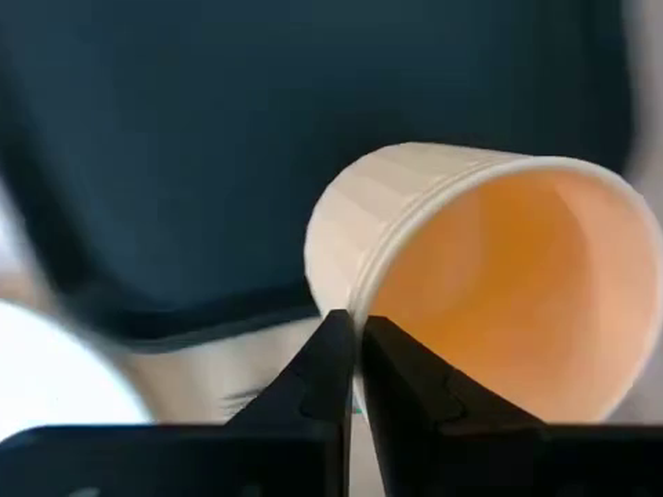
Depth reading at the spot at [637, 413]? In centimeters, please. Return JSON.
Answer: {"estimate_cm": 29.5}
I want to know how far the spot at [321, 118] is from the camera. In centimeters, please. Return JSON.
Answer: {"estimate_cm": 25.4}
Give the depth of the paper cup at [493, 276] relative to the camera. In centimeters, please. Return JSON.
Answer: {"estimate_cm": 16.9}
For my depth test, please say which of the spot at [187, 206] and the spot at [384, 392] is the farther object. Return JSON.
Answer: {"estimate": "spot at [187, 206]"}
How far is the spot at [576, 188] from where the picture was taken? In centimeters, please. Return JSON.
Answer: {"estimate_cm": 12.4}
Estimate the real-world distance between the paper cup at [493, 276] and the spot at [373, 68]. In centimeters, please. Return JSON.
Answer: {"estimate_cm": 13.8}
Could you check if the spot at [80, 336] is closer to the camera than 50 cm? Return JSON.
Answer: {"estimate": true}
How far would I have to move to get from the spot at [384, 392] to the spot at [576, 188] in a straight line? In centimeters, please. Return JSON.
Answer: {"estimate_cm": 8.3}
